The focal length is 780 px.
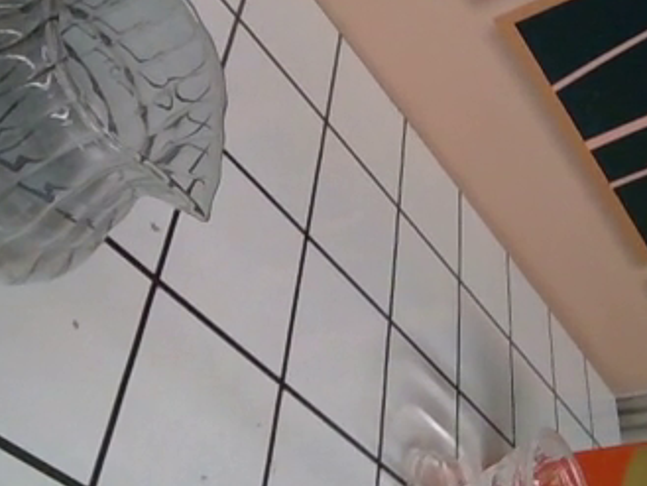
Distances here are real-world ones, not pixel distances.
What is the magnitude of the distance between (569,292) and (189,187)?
2.155 feet

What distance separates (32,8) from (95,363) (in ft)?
0.496

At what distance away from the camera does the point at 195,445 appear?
1.138 feet

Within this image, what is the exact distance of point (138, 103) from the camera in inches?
10.88

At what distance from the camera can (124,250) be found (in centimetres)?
34.0

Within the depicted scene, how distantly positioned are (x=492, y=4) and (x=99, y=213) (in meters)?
0.405

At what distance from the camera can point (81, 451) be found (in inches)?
11.53

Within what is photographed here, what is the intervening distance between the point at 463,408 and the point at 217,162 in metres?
0.396

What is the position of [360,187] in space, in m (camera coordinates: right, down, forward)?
(0.025, -0.039, 0.553)

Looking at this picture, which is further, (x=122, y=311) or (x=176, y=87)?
(x=122, y=311)

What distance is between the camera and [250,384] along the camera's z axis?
391mm

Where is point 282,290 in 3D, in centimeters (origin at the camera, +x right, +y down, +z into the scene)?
(-2.4, 2.6, 43.8)

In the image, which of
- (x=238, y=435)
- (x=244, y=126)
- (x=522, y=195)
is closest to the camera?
(x=238, y=435)

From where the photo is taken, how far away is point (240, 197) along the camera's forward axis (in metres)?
0.427

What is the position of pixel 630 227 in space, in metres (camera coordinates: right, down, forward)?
(0.277, -0.016, 0.748)

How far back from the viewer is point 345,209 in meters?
0.525

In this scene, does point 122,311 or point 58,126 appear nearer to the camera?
point 58,126

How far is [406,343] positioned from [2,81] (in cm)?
38.0

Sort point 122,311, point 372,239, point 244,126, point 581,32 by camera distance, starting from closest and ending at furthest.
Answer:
point 122,311 < point 244,126 < point 372,239 < point 581,32

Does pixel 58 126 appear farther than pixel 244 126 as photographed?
No

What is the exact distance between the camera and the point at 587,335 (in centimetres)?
89.0

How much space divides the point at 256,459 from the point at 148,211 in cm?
13.1

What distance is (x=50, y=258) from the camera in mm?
263
